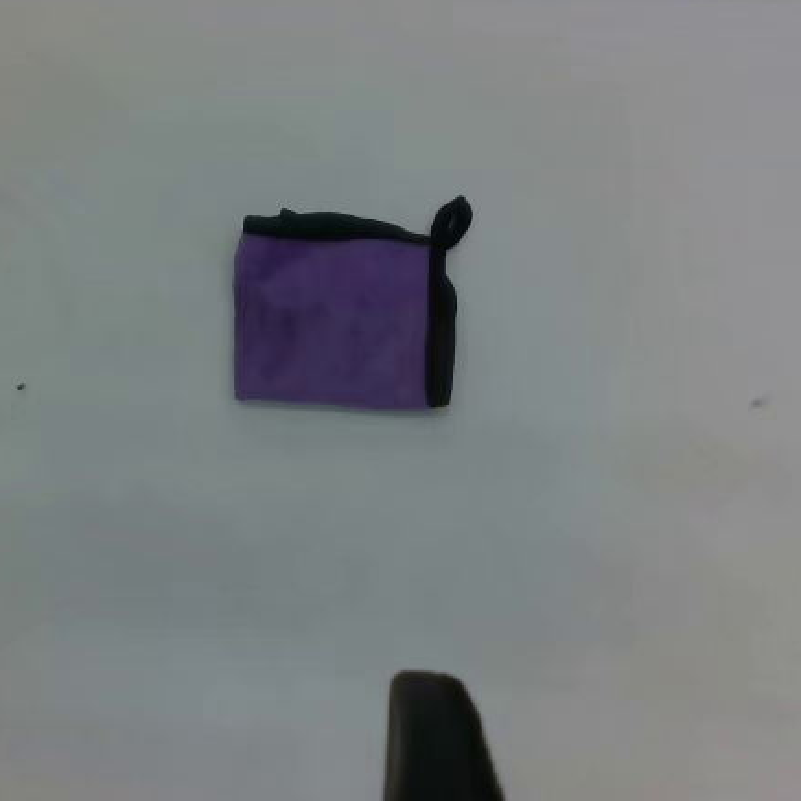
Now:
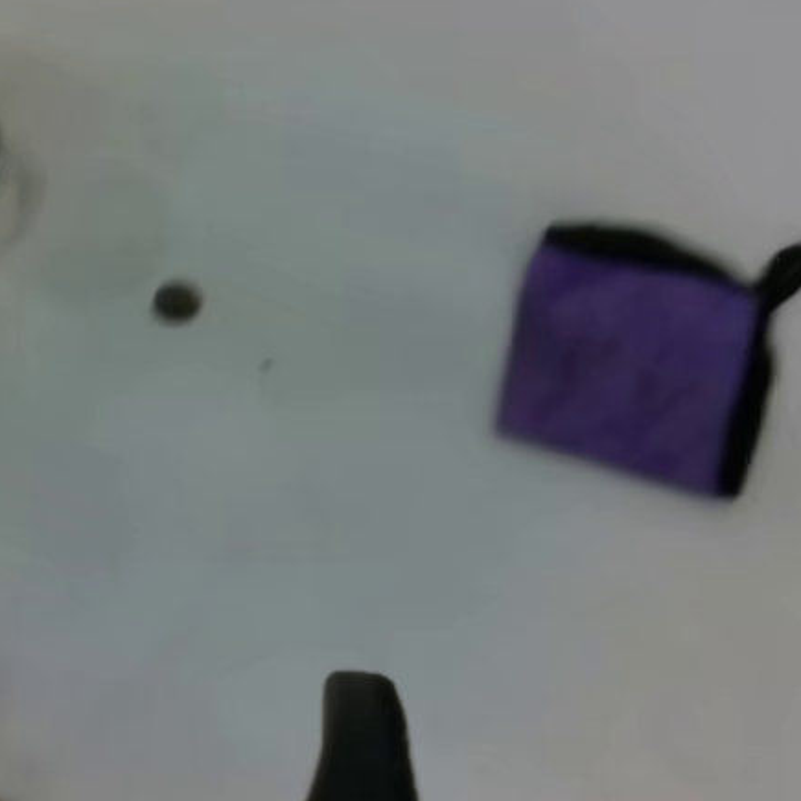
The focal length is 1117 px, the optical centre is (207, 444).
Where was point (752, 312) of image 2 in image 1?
[427, 257]
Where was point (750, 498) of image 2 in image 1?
[456, 405]
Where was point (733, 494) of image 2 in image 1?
[443, 405]
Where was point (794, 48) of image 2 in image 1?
[415, 60]
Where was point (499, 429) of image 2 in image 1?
[238, 395]
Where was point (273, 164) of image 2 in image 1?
out of view
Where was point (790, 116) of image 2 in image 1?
[424, 110]
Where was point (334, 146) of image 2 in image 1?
[47, 196]
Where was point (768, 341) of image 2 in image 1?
[445, 278]
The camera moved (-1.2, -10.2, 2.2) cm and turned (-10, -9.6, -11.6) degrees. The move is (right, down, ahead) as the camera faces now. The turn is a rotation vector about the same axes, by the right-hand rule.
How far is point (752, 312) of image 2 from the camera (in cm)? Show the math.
Same point in image 1: (427, 257)
Lens distortion: small
Corrected for the turn = (427, 257) rotated by (10, 9.6, 11.6) degrees = (702, 108)
Shift in y = 108 - 312 = -204 px
Pixels from centre = 108 - 444 = -336 px
Depth = (focal length × move down - pixels from centre × move ahead) / shift = (1117 × (-10.2) - (-336) × 2.2) / (-204) = (-11393.4 - (-739.2)) / (-204) = -10654.2 / (-204) = 52.2 cm
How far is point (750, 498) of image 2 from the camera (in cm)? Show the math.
Same point in image 1: (456, 405)
Lens distortion: small
Corrected for the turn = (456, 405) rotated by (10, 9.6, 11.6) degrees = (691, 275)
Shift in y = 275 - 498 = -223 px
Pixels from centre = 275 - 444 = -169 px
Depth = (focal length × move down - pixels from centre × move ahead) / shift = (1117 × (-10.2) - (-169) × 2.2) / (-223) = (-11393.4 - (-371.8)) / (-223) = -11021.6 / (-223) = 49.4 cm
